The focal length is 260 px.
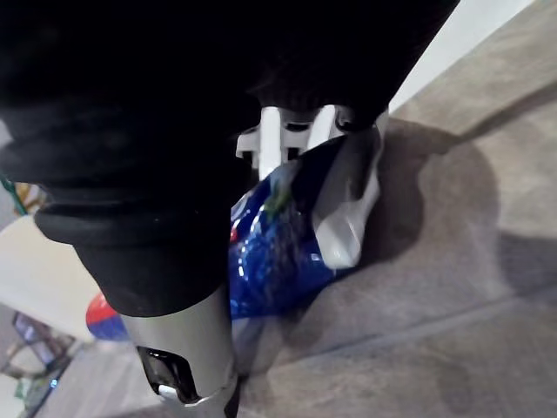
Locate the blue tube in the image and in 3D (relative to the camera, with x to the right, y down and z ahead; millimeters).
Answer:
(269, 244), at (-1, 10, 104)

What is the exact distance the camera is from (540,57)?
0.334 feet

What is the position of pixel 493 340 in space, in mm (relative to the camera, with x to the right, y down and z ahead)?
(50, 27, 60)

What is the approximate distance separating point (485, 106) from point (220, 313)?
12.7cm

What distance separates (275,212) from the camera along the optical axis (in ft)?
0.352

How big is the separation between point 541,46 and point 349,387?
0.153 m

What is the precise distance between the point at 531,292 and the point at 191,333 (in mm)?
86

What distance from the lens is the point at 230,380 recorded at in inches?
3.62

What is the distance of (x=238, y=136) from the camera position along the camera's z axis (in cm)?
6.1

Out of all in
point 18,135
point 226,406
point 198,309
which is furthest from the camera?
point 226,406

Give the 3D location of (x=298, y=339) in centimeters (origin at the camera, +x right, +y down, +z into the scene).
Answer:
(1.0, 4.5, 9.9)

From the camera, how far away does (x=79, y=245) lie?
5.6 centimetres

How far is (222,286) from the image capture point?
75 millimetres

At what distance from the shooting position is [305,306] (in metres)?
0.103

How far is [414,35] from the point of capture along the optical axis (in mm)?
63

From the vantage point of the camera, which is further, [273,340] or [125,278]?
[273,340]

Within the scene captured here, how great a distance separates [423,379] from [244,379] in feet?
0.208

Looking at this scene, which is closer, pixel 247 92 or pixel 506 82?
pixel 247 92
